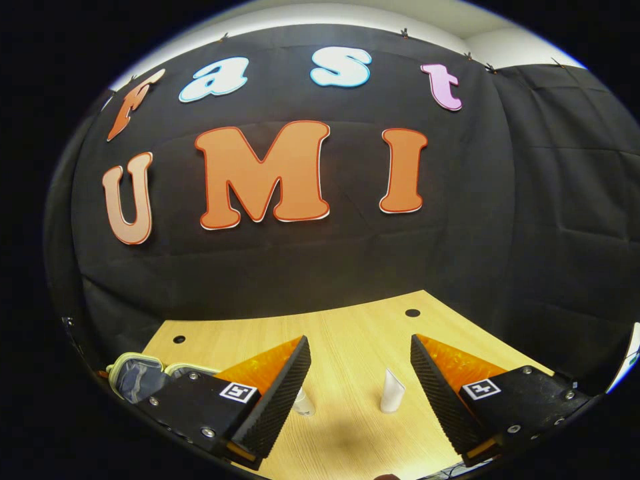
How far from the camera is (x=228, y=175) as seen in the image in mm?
503

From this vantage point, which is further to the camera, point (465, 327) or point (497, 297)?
point (497, 297)

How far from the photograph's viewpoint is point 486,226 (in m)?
0.63

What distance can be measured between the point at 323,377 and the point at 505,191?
915 mm

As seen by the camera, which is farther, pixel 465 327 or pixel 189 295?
pixel 189 295

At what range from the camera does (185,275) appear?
57.9 cm

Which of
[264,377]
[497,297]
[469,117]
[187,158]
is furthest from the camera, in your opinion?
[497,297]

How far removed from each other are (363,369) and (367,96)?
2.758 feet

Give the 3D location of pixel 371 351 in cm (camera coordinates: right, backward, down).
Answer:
(12.3, -47.8, 33.4)

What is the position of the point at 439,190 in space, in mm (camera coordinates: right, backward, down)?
(407, -637, -201)

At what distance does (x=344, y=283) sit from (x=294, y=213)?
1.019 ft

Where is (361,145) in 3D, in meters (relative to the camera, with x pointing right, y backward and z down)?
(0.108, -0.541, -0.306)

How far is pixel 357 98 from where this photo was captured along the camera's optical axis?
0.48 m

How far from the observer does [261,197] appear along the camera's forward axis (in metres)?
0.54

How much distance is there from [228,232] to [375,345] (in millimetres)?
534

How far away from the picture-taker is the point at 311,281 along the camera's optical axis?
0.66m

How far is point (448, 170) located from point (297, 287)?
0.69 metres

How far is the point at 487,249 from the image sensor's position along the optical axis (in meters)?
0.64

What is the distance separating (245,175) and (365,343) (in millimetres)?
603

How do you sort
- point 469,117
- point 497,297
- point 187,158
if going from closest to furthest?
1. point 187,158
2. point 469,117
3. point 497,297

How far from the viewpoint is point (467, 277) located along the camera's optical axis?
709 millimetres

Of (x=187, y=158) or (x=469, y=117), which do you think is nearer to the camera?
(x=187, y=158)

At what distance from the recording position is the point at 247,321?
0.67 m
